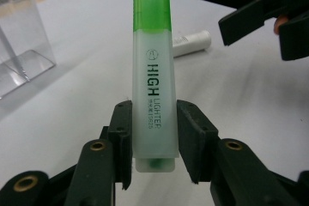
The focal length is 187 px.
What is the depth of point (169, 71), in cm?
9.1
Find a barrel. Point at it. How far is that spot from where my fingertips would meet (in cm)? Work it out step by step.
Where the fingertips would meet: at (155, 115), depth ~ 11.4 cm
Barrel: at (155, 86), depth ~ 8.9 cm
Forward = object depth - fingertip depth = 8.9 - 11.4 = -2.5 cm
Right of the fingertips ~ -0.2 cm
Down from the fingertips ~ -1.5 cm
Straight-line distance = sqrt(forward**2 + right**2 + down**2) = sqrt((-2.5)**2 + (-0.2)**2 + (-1.5)**2) = 2.9 cm
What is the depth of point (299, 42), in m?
0.10
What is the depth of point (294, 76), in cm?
25.1
